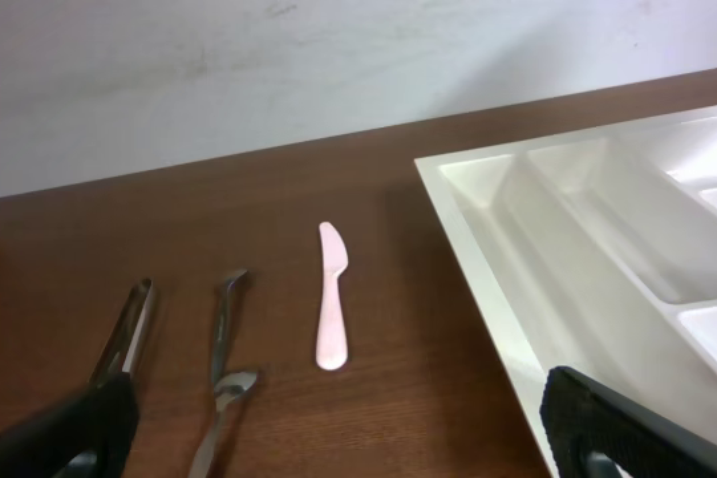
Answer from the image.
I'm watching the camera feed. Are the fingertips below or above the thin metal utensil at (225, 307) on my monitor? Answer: below
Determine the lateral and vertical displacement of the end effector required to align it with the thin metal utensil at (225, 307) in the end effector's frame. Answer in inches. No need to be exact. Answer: 4 inches to the left, 5 inches down
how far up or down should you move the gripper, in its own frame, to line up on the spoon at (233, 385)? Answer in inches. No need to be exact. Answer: 6 inches down
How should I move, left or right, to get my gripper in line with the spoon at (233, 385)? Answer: left
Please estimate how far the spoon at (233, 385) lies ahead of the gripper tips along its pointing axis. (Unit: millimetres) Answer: 147 millimetres
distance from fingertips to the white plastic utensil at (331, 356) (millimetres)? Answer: 210 millimetres
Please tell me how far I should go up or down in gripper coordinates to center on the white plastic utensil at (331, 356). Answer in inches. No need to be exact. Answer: 5 inches down
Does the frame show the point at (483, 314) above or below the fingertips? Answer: above
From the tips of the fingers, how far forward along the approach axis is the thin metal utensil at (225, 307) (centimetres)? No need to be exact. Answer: 23 centimetres
